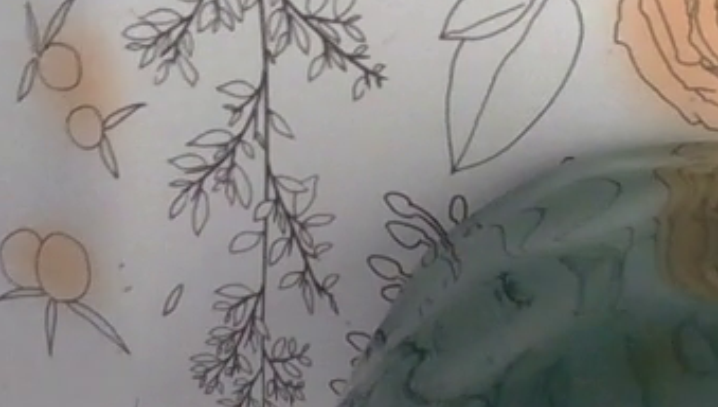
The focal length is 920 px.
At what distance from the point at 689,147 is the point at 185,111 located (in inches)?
2.59

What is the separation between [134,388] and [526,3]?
0.264 feet

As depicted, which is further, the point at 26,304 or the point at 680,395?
the point at 26,304

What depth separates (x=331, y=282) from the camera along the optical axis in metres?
0.130

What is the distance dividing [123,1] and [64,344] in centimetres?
5.4

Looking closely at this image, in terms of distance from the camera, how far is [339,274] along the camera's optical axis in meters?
0.129

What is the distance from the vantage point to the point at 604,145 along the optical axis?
0.392 feet

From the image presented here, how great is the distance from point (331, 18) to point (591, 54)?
0.108 feet

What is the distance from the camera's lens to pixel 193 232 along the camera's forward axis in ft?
0.430

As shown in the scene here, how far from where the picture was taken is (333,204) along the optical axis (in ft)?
0.416

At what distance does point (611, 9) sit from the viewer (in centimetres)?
11.5

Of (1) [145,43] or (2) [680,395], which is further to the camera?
(1) [145,43]

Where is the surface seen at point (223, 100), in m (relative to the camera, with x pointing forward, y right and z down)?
(0.125, -0.019, -0.014)

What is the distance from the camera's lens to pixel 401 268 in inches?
5.03

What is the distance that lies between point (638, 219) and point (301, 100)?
47mm

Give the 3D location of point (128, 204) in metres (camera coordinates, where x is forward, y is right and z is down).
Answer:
(0.131, -0.034, 0.000)

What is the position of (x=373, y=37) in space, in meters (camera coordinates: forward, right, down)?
(0.120, 0.002, -0.021)

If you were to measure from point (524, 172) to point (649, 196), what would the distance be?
0.019 metres

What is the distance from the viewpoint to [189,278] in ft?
0.436

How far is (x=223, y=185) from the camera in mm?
128
